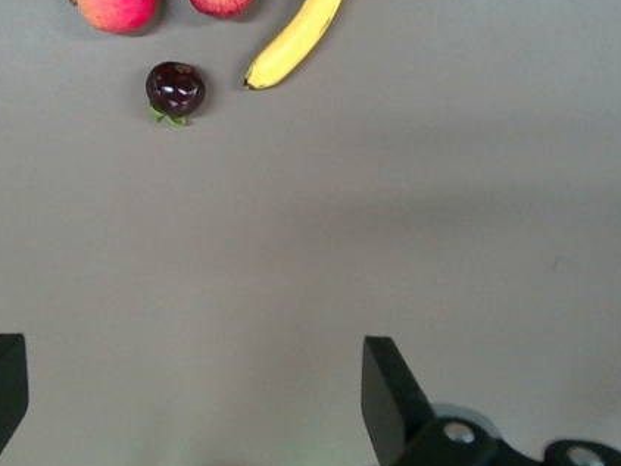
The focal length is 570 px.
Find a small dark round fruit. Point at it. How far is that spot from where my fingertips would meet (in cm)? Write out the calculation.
Where the fingertips would meet: pixel (194, 365), depth ≈ 16.4 cm
Small dark round fruit: pixel (174, 84), depth ≈ 57.3 cm
Ahead = object depth − fingertip depth = 57.3 − 16.4 = 40.9 cm
Right of the fingertips ≈ -4.5 cm
Down from the fingertips ≈ -12.8 cm
Straight-line distance = √(ahead² + right² + down²) = √(40.9² + (-4.5)² + (-12.8)²) = 43.1 cm
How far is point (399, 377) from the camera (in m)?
0.127
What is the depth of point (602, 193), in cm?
63.0
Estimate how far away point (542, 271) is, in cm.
64.7
